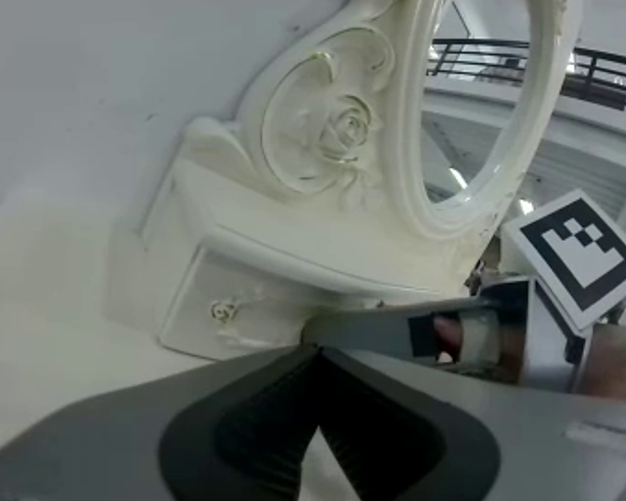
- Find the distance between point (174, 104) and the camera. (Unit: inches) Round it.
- I'd estimate 8 in.
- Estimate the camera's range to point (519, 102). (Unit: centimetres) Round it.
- That's 53 cm.
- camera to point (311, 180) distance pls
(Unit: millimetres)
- 279 mm or so.
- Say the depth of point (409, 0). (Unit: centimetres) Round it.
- Approximately 22 cm.
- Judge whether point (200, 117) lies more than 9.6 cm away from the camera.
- Yes
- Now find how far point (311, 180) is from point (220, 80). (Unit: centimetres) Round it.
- Roughly 13 cm.
